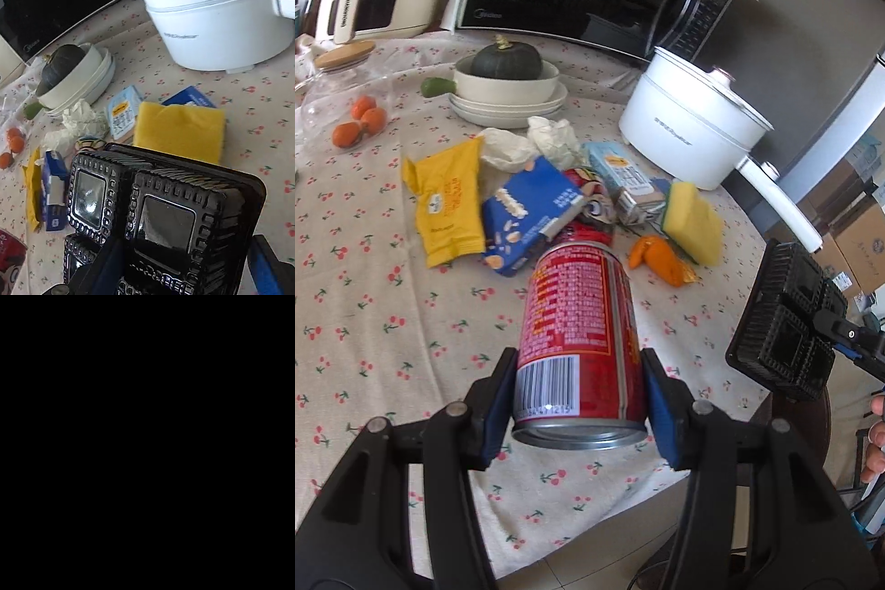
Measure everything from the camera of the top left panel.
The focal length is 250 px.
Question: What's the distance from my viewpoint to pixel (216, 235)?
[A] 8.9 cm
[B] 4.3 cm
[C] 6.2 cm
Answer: A

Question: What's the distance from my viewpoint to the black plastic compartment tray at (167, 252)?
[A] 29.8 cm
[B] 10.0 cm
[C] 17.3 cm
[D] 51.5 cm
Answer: B

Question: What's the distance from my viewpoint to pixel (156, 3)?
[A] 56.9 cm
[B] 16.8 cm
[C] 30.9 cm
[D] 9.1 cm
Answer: C

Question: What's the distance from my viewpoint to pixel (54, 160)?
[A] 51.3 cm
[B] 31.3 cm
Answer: B

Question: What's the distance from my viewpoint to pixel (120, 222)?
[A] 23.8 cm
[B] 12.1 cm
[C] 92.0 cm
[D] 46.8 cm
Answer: B

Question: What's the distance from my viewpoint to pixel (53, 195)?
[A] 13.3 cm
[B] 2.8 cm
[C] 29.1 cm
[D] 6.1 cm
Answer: C

